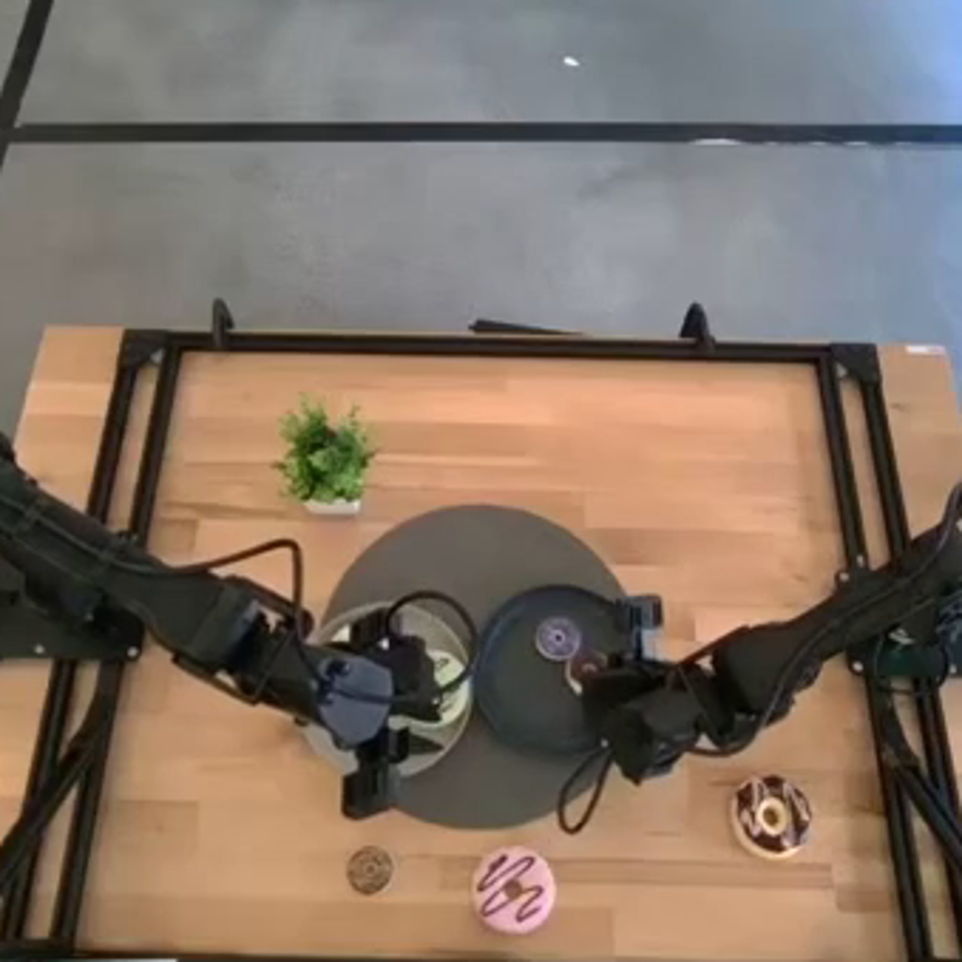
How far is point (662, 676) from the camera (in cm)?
85.6
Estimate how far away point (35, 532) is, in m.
0.65
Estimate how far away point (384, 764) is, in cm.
72.8
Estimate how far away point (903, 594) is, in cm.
68.4
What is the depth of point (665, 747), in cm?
76.9
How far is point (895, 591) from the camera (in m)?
0.69
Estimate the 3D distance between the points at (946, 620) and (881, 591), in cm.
24.8
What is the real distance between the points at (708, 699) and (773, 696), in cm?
5.9
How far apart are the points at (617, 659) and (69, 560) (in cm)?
52.8
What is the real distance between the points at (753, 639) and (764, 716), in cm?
6.4
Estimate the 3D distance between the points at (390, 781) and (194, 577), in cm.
22.4
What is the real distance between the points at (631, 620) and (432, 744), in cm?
23.4
